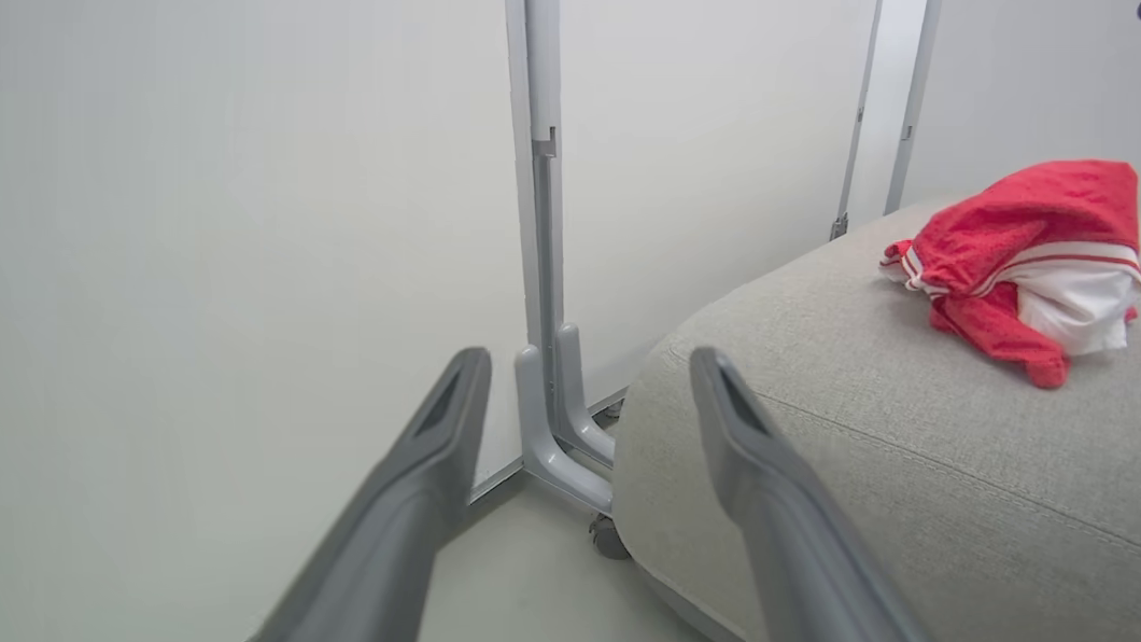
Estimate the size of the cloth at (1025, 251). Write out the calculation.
Real size: about 13.5 cm
Edge pixels: (987, 188), (1088, 353)
Apparent size = sqrt((1088 - 987)^2 + (353 - 188)^2) = 193 px
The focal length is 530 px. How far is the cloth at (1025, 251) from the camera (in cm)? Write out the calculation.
Distance from the camera = focal length * real size / apparent size = 530 * 13.5 / 193 = 37.1 cm
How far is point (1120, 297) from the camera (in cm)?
33.9
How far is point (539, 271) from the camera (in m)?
0.66
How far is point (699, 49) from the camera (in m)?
0.78
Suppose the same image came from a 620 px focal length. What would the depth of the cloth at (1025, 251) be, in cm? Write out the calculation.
Distance from the camera = focal length * real size / apparent size = 620 * 13.5 / 193 = 43.4 cm
